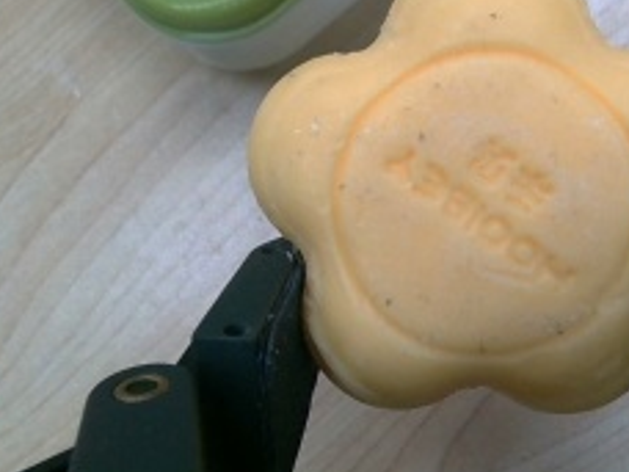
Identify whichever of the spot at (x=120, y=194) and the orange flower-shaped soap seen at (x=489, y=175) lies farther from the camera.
The spot at (x=120, y=194).
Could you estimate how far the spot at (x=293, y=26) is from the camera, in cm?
The camera is 13 cm from the spot at (x=293, y=26).
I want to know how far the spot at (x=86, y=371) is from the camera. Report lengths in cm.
Depth: 17 cm.
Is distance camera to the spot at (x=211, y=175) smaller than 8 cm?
no
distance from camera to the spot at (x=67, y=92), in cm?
17 cm, roughly.
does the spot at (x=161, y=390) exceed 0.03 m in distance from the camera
yes
